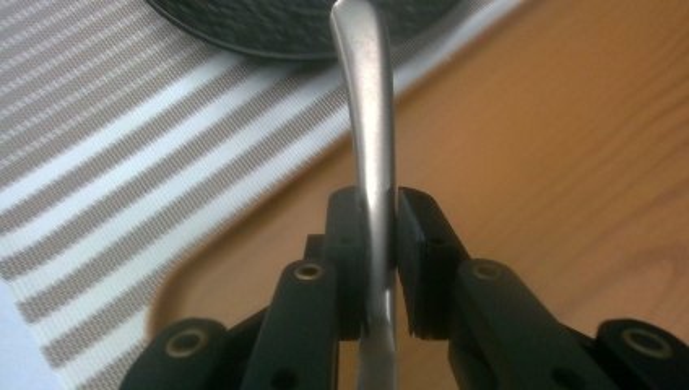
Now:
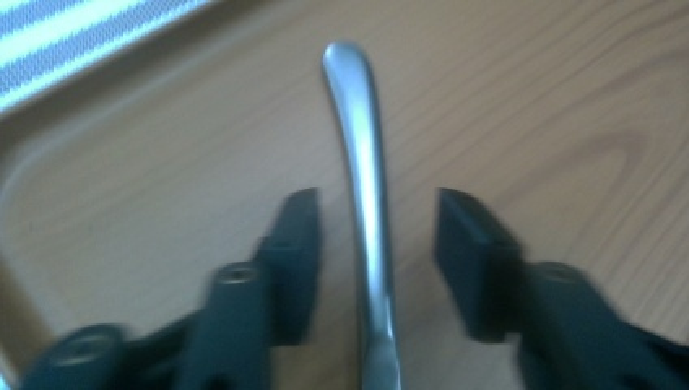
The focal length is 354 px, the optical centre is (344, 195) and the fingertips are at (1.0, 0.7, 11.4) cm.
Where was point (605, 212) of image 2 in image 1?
[653, 320]
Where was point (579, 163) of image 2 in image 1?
[629, 275]
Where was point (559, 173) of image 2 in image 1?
[611, 284]
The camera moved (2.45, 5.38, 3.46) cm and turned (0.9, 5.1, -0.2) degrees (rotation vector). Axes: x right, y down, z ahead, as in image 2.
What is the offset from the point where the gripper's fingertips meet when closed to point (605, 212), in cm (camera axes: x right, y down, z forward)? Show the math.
Same point in image 1: (653, 320)
Lens distortion: small
Without the rotation = (653, 320) rotated by (-0.9, -5.1, 0.2) degrees = (602, 318)
Shift in y = 318 - 212 = 106 px
Pixels from centre = 318 - 195 = 123 px
Depth = (focal length * move down - pixels from centre * move ahead) / shift = (354 * 5.38 - 123 * 3.46) / 106 = (1904.52 - 425.58) / 106 = 1478.94 / 106 = 14.0 cm
Right of the camera = (x - centre x) * depth / focal length = (605 - 344) * 14.0 / 354 = 10.3 cm
Down from the camera = (y - centre y) * depth / focal length = (212 - 195) * 14.0 / 354 = 0.7 cm
From the fingertips = (right, down, depth) - fingertips = (10.3, 0.7, 14.0) - (1.0, 0.7, 11.4) = (9.3, 0.0, 2.6) cm
Would the fingertips close on that exact spot? no
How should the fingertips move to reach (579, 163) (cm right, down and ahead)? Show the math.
Same point in image 1: (629, 275)
Lens distortion: small
Without the rotation = (629, 275) rotated by (-0.9, -5.1, 0.2) degrees = (581, 276)
Shift in y = 276 - 163 = 113 px
Pixels from centre = 276 - 195 = 81 px
Depth = (focal length * move down - pixels from centre * move ahead) / shift = (354 * 5.38 - 81 * 3.46) / 113 = (1904.52 - 280.26) / 113 = 1624.26 / 113 = 14.4 cm
Right of the camera = (x - centre x) * depth / focal length = (579 - 344) * 14.4 / 354 = 9.6 cm
Down from the camera = (y - centre y) * depth / focal length = (163 - 195) * 14.4 / 354 = -1.3 cm
From the fingertips = (right, down, depth) - fingertips = (9.6, -1.3, 14.4) - (1.0, 0.7, 11.4) = (8.6, -2.0, 3.0) cm
Would the fingertips close on that exact spot? no
